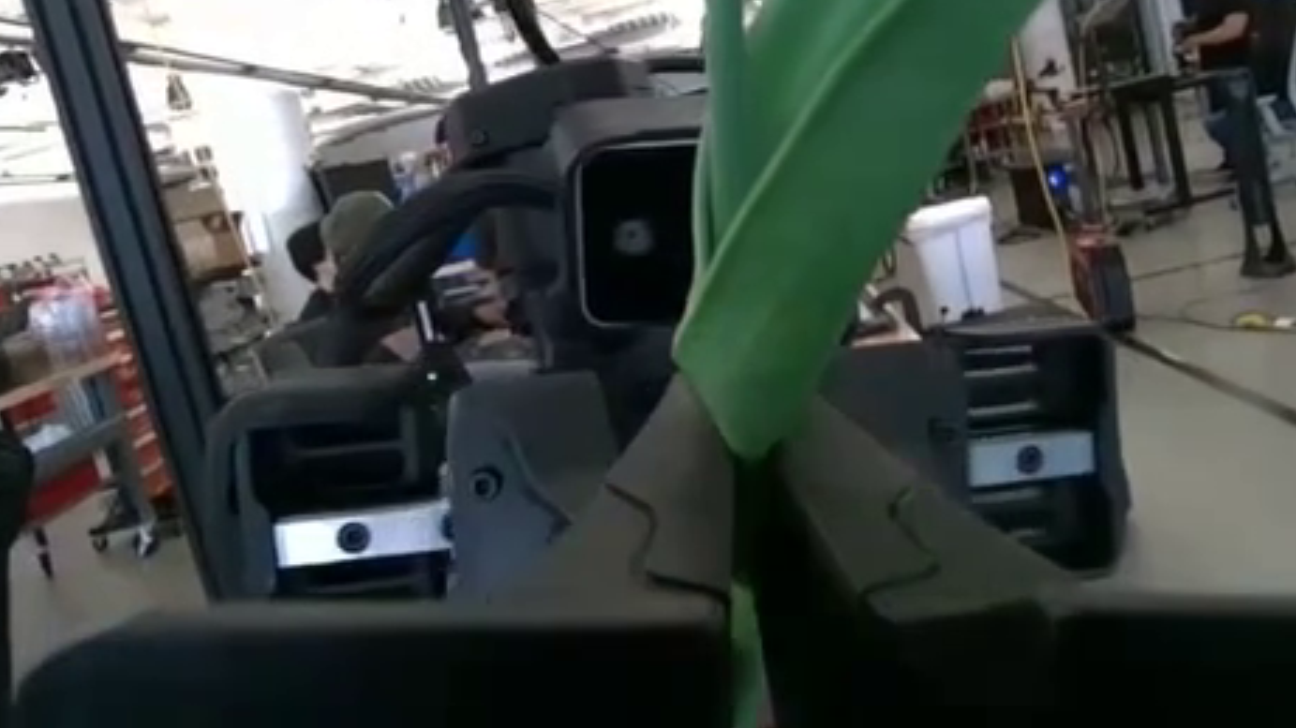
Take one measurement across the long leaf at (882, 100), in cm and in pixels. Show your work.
Real size ~ 1.2 cm
Edge pixels: (834, 73), (950, 140)
Size in the image = sqrt((950 - 834)**2 + (140 - 73)**2) = 134 px
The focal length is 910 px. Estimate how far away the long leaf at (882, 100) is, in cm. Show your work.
Depth = focal length * real size / size in the image = 910 * 1.2 / 134 = 8.1 cm
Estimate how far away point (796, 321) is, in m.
0.09
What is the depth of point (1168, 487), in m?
2.59
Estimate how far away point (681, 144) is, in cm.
20.3
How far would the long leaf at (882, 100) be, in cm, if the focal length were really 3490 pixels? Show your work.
Depth = focal length * real size / size in the image = 3490 * 1.2 / 134 = 31.3 cm
